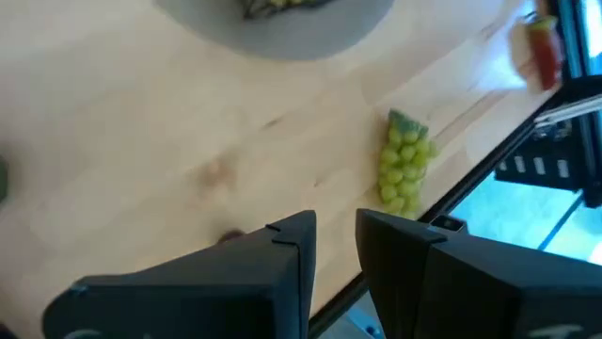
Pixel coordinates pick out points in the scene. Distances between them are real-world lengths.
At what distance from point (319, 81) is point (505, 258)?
0.316m

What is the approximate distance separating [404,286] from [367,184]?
33.8cm

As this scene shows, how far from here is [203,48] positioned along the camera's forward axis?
0.277 metres

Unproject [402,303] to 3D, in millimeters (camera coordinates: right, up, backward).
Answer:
(24, -32, -74)

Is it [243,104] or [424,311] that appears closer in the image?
[424,311]

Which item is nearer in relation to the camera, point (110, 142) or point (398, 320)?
point (398, 320)

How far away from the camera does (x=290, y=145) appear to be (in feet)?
1.100

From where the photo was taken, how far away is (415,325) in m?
0.069

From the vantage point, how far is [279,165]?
1.088 feet

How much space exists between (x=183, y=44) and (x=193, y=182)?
12.3cm

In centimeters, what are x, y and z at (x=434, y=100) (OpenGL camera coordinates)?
(19.6, 10.9, -45.6)

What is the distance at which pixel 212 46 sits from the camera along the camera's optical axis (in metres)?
0.280

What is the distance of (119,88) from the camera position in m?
0.246

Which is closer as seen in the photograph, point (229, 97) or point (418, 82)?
point (229, 97)

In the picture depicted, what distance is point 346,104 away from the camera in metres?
0.371

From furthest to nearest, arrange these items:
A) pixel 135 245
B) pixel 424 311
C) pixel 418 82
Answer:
pixel 418 82 > pixel 135 245 > pixel 424 311

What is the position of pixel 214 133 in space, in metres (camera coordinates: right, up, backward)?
(-0.085, 0.038, -0.290)

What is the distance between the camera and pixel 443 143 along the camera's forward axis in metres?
0.481

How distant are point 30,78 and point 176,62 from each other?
0.102 metres

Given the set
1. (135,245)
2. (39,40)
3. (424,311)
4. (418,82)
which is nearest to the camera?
(424,311)

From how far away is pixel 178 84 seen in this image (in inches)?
10.57

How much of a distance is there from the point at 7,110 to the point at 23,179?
50mm

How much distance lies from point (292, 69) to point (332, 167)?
4.82 inches
